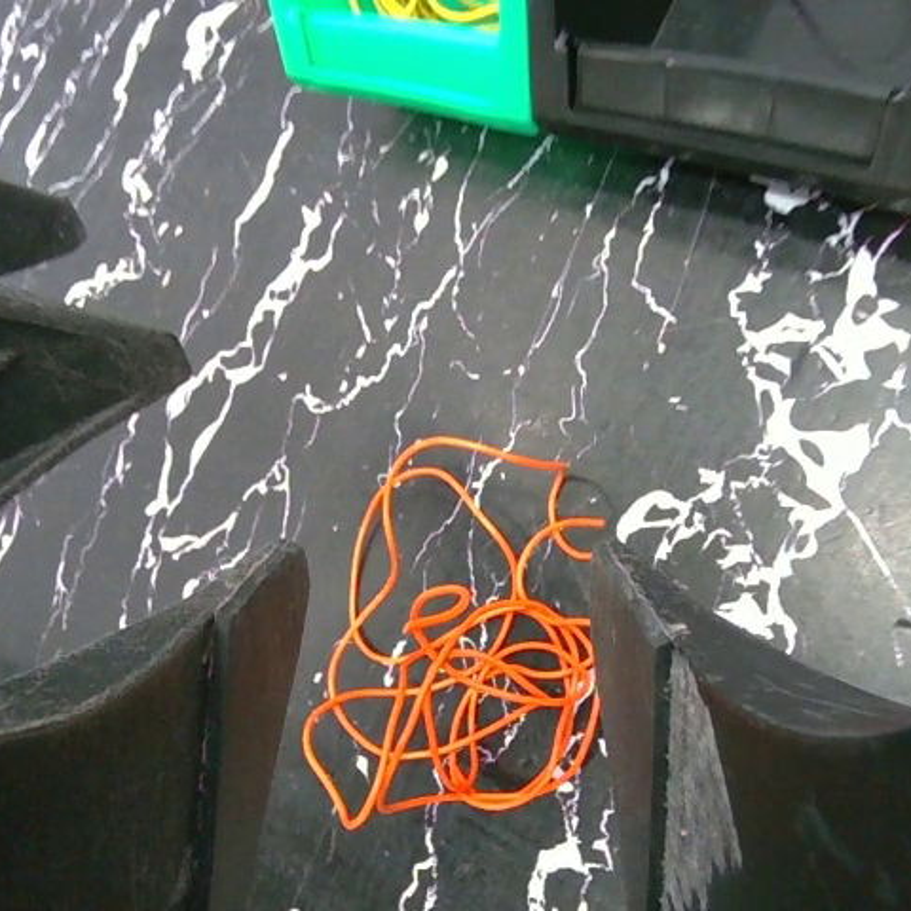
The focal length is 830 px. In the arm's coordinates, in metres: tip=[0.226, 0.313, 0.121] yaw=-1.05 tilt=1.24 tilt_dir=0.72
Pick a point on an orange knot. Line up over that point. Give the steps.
Orange knot: at (458, 653)
Going straight down, the gripper lands at: (637, 622)
Error right in the image ~ -0.060 m
Error up in the image ~ -0.006 m
Image right, in the arm's axes = (cos(yaw), sin(yaw)) = (cos(-1.05), sin(-1.05)) = (0.498, -0.867)
Image up, in the arm's axes = (-sin(yaw), cos(yaw)) = (0.867, 0.498)
Move = error right * image right + error up * image up = -0.060 * (0.498, -0.867) + (-0.006) * (0.867, 0.498) = (-0.035, 0.049) m
Target = tip + move = (0.226, 0.313) + (-0.035, 0.049) = (0.191, 0.362) m
Distance to move = sqrt((-0.035)**2 + 0.049**2) = 0.060 m
Lined up before the move (within 0.02 m)? 0.060 >= 0.02, so no
